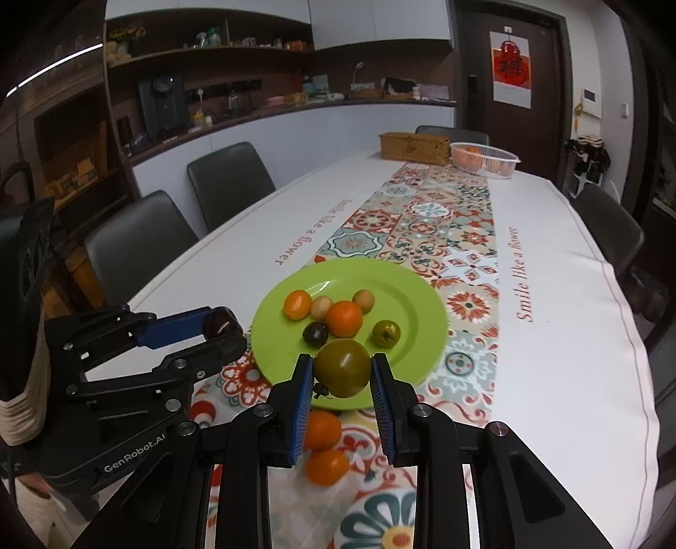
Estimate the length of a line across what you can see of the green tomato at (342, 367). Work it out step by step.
True size ~ 2.7 cm
Endpoints: (342, 338), (342, 398)
Apparent size = 398 - 338 = 60 px
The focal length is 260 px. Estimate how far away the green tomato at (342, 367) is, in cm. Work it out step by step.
Distance = focal length * true size / apparent size = 260 * 2.7 / 60 = 11.7 cm
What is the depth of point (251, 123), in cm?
105.5
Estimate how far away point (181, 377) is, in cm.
9.9
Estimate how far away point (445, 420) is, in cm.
7.0
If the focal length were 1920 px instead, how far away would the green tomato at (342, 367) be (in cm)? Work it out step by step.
Distance = focal length * true size / apparent size = 1920 * 2.7 / 60 = 86.4 cm
